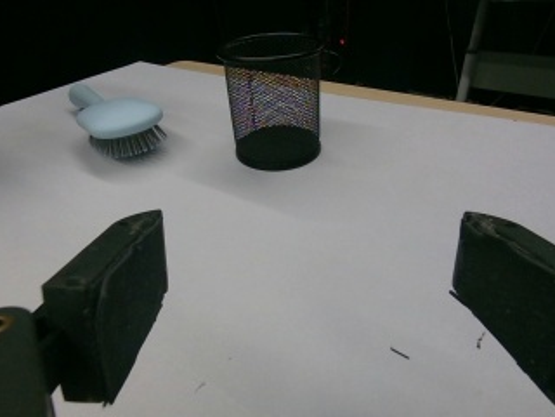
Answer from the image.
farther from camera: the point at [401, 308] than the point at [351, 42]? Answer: No.
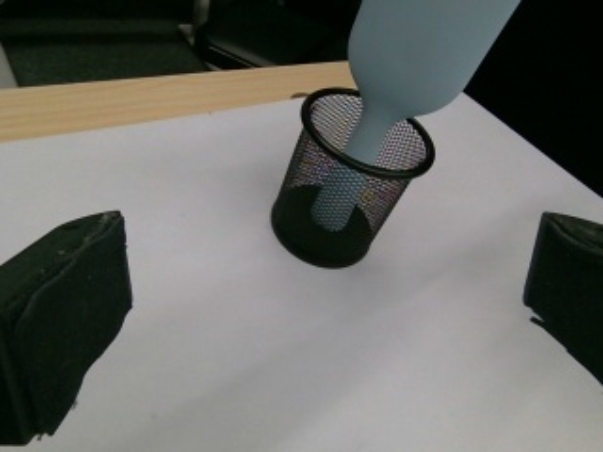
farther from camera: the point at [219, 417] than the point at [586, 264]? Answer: Yes.
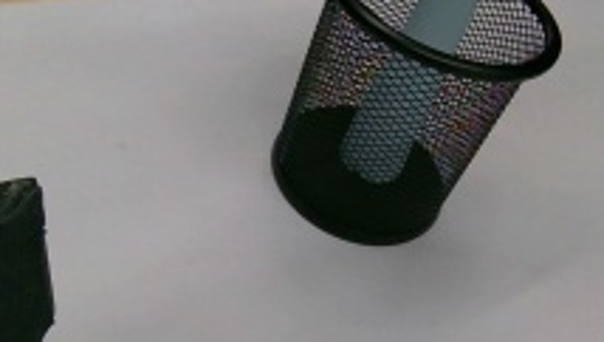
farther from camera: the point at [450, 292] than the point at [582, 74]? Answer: No.
